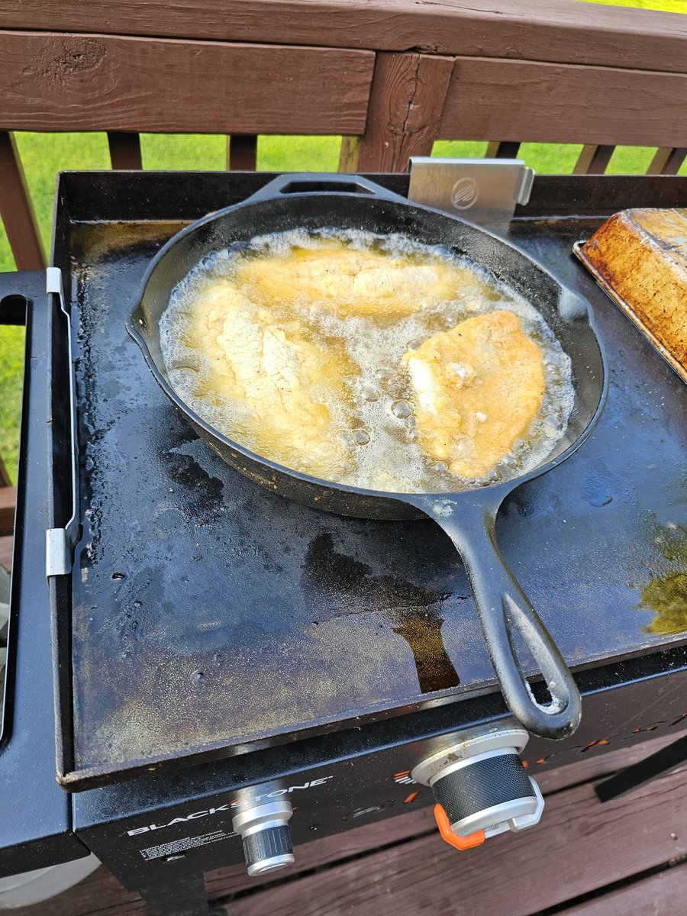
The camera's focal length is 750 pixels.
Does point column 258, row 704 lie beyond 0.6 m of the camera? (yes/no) No.
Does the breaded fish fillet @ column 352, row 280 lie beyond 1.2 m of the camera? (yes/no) No.
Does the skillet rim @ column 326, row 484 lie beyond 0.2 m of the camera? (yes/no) Yes.
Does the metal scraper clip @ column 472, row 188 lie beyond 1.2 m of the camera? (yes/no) No.
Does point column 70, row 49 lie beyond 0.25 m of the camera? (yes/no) Yes.
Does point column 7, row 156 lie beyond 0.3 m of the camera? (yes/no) Yes.
